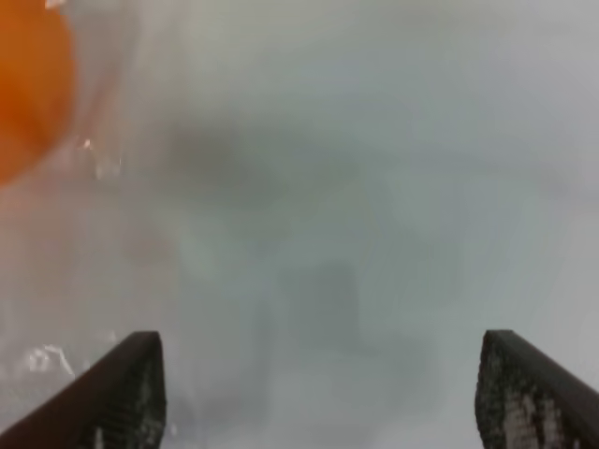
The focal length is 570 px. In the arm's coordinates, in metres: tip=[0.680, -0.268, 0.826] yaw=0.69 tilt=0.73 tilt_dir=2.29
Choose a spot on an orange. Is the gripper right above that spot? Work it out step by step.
Orange: at (36, 46)
Going straight down, the gripper lands at: (305, 388)
Offset right in the picture ≈ -0.078 m
Offset up in the picture ≈ 0.093 m
Picture right, in the arm's axes = (cos(yaw), sin(yaw)) = (cos(0.69), sin(0.69)) = (0.771, 0.637)
Picture up, in the arm's axes = (-sin(yaw), cos(yaw)) = (-0.637, 0.771)
Move = offset right · picture right + offset up · picture up = -0.078 · (0.771, 0.637) + 0.093 · (-0.637, 0.771) = (-0.119, 0.022) m
Target = tip + move = (0.680, -0.268) + (-0.119, 0.022) = (0.561, -0.246) m
Distance to move = √((-0.119)² + 0.022²) = 0.121 m
Lined up (within 0.02 m)? 0.121 ≥ 0.02, so no
